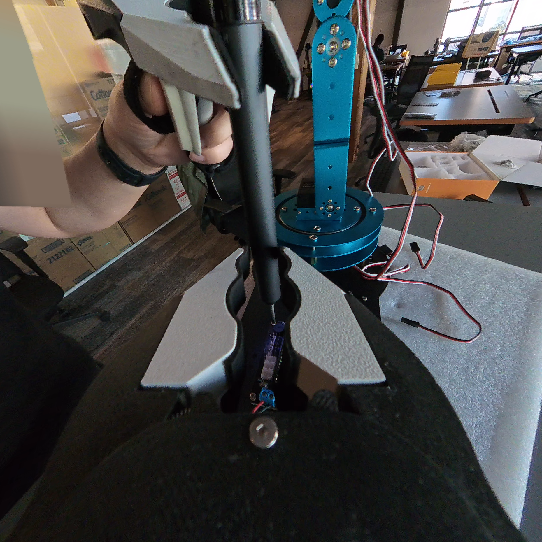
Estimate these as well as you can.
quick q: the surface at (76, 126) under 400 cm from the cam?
yes
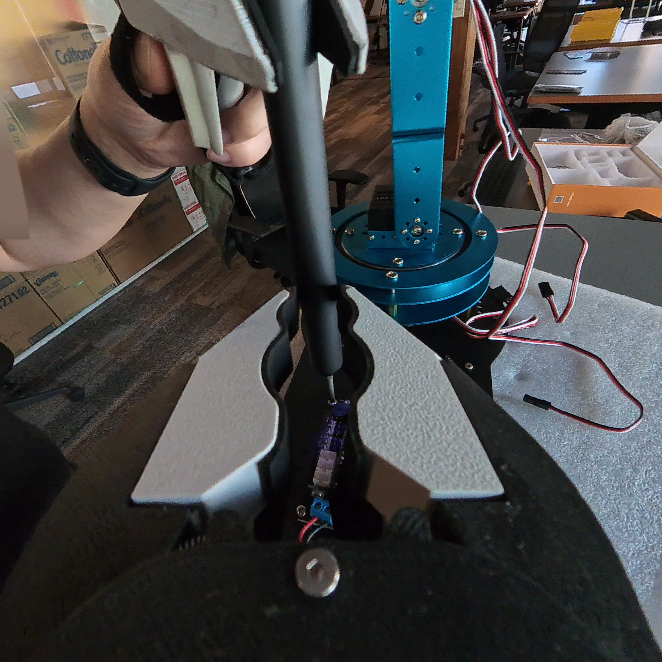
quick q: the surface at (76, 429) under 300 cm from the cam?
yes
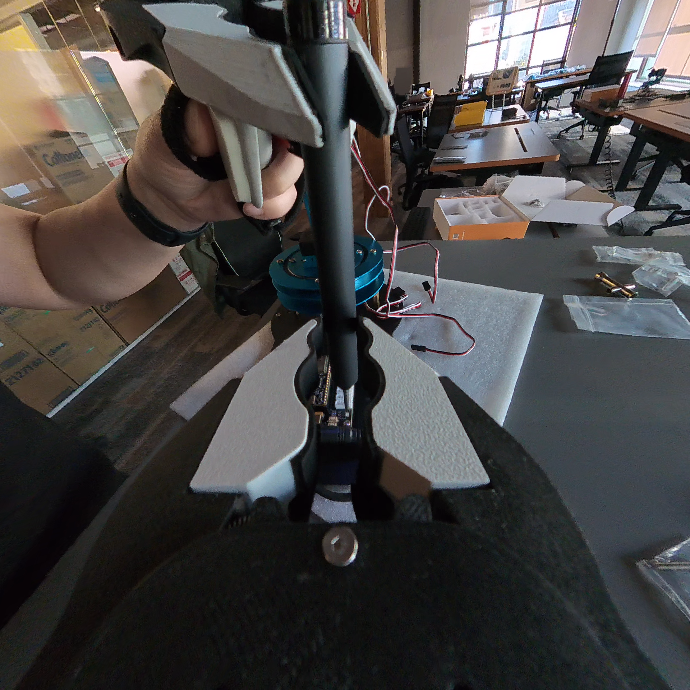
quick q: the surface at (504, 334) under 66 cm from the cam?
yes
